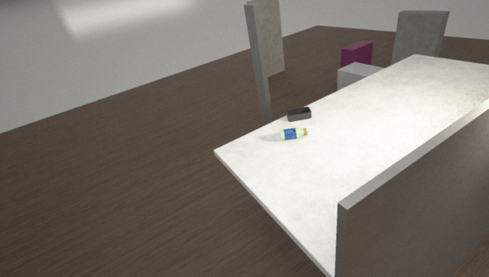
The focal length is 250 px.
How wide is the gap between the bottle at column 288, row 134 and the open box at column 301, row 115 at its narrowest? 4.3 in
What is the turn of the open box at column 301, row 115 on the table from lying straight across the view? 3°
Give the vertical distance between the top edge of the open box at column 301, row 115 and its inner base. 1.2 in
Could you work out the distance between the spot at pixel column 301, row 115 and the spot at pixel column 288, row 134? 6.9 in
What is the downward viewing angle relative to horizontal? 33°
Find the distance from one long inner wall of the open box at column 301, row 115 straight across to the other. 2.1 in
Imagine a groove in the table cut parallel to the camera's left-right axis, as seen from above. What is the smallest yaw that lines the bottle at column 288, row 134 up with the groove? 0°
